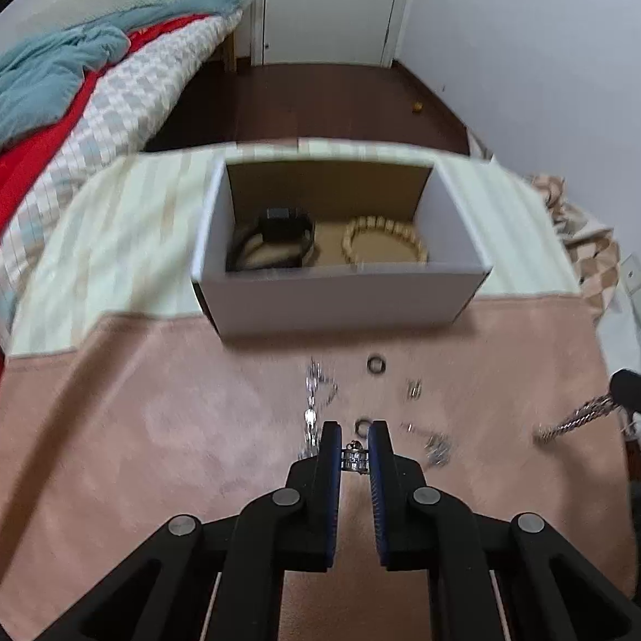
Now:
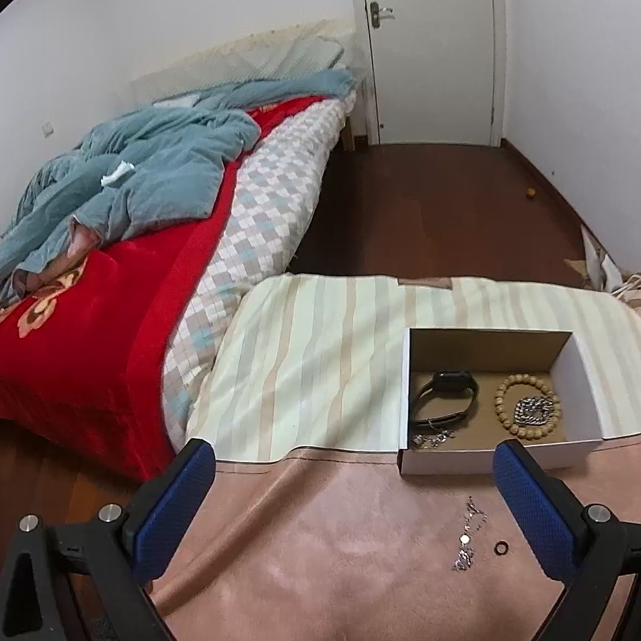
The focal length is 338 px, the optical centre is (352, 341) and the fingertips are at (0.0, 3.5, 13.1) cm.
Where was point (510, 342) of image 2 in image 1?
[357, 179]
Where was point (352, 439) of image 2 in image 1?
[162, 301]
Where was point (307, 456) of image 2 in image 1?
[110, 325]
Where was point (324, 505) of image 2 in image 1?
[134, 386]
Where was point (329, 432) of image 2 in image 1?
[133, 294]
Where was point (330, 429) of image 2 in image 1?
[135, 291]
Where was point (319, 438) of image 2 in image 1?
[123, 303]
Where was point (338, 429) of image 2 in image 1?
[144, 289]
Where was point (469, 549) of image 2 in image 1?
[318, 431]
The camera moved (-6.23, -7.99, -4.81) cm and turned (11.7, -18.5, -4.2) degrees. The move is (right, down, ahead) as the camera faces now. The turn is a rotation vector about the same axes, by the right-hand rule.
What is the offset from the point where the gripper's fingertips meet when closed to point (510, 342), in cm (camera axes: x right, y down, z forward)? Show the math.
Same point in image 1: (357, 179)
Lens distortion: too large to triangulate
Depth ≈ 30.7 cm
Right of the camera ≈ 15.5 cm
Down from the camera ≈ 0.1 cm
Offset = (right, down, depth) - fingertips = (15.5, 0.1, 30.7) - (0.0, 3.5, 13.1) = (15.5, -3.4, 17.6) cm
Between the fingers? no
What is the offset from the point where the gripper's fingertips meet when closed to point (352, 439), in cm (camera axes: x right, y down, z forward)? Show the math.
Same point in image 1: (162, 301)
Lens distortion: too large to triangulate
Depth ≈ 31.4 cm
Right of the camera ≈ 0.0 cm
Down from the camera ≈ 9.3 cm
Offset = (right, down, depth) - fingertips = (0.0, 9.3, 31.4) - (0.0, 3.5, 13.1) = (0.0, 5.8, 18.3) cm
Between the fingers? no
